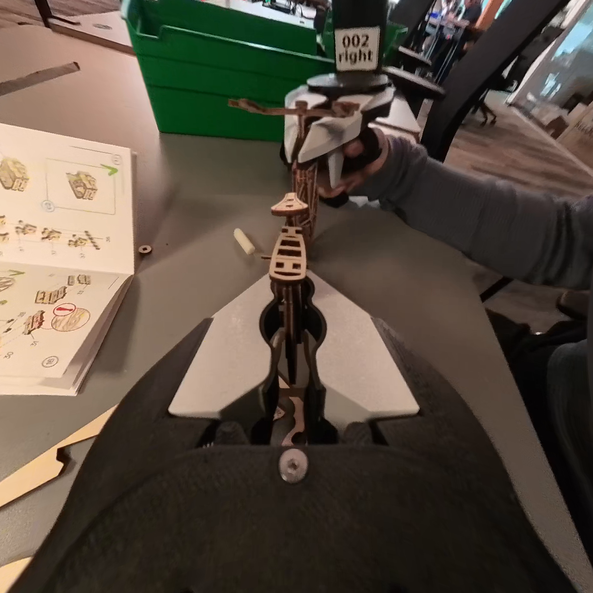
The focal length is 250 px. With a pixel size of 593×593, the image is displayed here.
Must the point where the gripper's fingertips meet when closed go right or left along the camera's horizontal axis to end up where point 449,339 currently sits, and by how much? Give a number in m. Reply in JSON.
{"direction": "right", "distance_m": 0.132}

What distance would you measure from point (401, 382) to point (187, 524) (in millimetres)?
59

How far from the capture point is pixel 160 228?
22.5 centimetres

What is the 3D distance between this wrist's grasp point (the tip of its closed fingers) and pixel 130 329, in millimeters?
118

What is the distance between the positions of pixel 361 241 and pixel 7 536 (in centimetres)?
30.3

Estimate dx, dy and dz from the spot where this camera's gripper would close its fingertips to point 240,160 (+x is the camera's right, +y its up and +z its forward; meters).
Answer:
(-0.073, 0.162, 0.171)

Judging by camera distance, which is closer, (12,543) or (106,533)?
(106,533)

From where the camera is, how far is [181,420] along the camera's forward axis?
6.2 centimetres

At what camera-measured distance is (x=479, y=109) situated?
413.4cm

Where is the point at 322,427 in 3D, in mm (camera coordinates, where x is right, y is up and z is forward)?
(16, -80, 152)

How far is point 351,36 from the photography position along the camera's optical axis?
0.22 meters

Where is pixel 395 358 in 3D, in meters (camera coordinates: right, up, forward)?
(0.032, -0.020, 0.079)

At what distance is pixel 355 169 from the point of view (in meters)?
0.23

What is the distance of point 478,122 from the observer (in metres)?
3.66

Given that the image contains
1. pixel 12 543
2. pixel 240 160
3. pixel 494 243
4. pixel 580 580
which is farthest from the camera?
pixel 240 160

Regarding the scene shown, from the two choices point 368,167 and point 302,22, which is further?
point 302,22

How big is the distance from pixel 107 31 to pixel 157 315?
0.67 metres

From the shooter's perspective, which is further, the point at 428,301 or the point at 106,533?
the point at 428,301

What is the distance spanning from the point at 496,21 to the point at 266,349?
143.2 cm

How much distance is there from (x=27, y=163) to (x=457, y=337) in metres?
0.34

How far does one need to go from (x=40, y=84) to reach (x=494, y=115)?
535.9cm

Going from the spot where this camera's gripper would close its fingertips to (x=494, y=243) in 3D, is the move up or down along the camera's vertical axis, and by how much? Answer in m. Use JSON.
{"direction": "up", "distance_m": 0.046}

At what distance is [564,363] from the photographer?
0.27 metres

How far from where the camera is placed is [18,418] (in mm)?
127

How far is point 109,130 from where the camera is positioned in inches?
11.91

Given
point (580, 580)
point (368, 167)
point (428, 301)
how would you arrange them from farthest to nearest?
point (368, 167) > point (428, 301) > point (580, 580)

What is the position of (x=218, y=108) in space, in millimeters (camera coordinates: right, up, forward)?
(-98, 237, 314)
